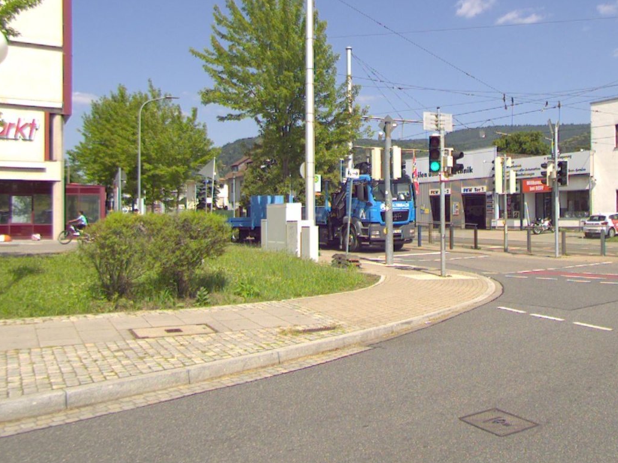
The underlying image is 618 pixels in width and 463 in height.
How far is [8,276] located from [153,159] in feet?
100

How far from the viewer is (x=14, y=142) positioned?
34.9m

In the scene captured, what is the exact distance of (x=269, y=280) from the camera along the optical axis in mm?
10331

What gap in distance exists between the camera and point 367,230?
23155 millimetres

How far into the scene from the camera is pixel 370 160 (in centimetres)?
1677

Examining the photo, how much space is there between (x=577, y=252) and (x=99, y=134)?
39.6 metres

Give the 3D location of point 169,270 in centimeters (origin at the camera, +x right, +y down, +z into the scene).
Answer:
(-210, 56, 906)

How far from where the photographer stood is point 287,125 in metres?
23.3

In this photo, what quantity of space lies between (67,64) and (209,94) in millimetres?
17003

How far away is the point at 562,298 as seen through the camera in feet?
31.7

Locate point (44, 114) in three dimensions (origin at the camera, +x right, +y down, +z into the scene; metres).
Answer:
(-15.56, -6.65, 35.42)

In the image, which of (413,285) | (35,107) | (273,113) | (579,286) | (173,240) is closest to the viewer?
(173,240)

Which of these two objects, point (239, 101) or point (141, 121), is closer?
point (239, 101)

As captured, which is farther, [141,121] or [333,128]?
[141,121]

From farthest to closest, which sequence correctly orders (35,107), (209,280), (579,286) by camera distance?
1. (35,107)
2. (579,286)
3. (209,280)

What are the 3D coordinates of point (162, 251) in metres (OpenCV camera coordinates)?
(-2.10, 0.28, 8.64)

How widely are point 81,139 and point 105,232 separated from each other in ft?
144

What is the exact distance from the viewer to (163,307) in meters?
7.89

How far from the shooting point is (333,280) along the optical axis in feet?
36.0

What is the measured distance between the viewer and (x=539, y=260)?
17.1 metres

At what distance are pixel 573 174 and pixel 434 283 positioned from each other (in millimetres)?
34767

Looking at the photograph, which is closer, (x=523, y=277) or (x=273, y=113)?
(x=523, y=277)

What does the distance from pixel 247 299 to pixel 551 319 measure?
426 centimetres
